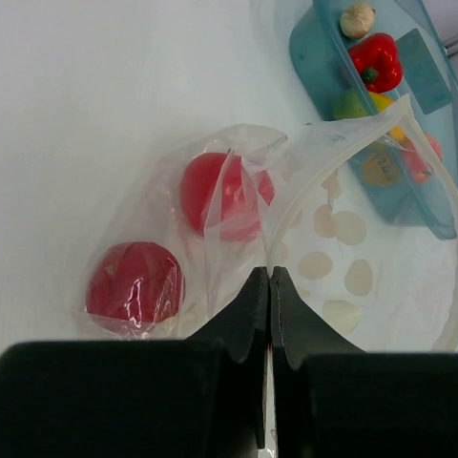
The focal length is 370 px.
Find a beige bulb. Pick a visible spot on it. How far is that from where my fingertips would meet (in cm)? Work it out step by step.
Where the fingertips would meet: at (269, 277), depth ≈ 14.9 cm
Beige bulb: at (356, 21), depth ≈ 50.1 cm
Ahead = object depth - fingertip depth = 50.1 - 14.9 = 35.2 cm
Right of the fingertips ≈ 12.0 cm
Down from the fingertips ≈ -30.1 cm
Total distance = √(ahead² + right² + down²) = √(35.2² + 12.0² + (-30.1)²) = 47.8 cm
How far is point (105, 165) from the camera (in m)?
0.292
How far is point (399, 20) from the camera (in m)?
0.534
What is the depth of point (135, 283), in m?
0.249
